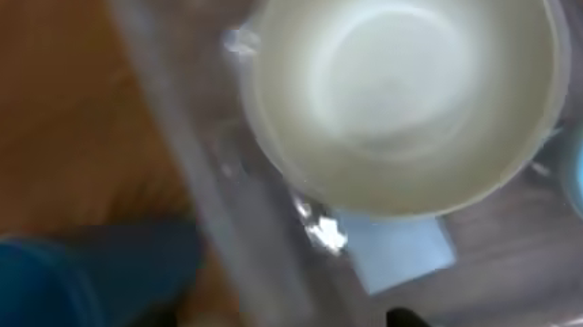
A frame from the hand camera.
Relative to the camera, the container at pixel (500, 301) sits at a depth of 33 centimetres.
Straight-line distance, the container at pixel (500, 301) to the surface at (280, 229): 18 centimetres.
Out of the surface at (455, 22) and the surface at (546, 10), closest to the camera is the surface at (546, 10).
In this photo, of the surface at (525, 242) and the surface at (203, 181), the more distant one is the surface at (203, 181).
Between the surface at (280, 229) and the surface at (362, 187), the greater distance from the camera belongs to the surface at (280, 229).
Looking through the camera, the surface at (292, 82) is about 29 centimetres away.
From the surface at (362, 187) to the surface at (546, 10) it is 14 centimetres.
